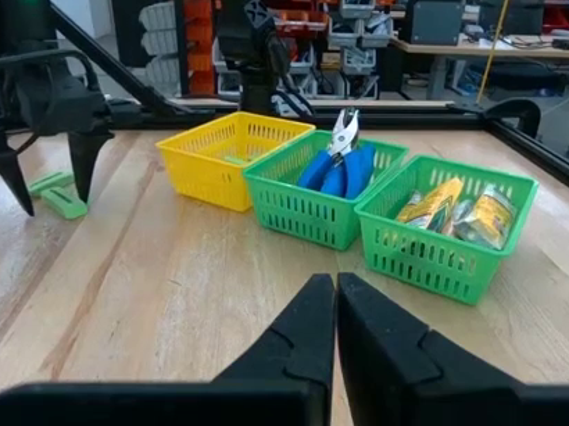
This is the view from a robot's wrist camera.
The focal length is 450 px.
Which vertical edge of the picture, right or left, is furthest from the end green basket at (443, 264)?

left

Suppose a robot drags the end green basket at (443, 264) a little to the right. Relative to the image, is that away from the centre or toward the centre?

away from the centre

Splitting the image down the middle and listing items per half, on which half's list, left or right, does the yellow packet at (423, 213) not appear?

left

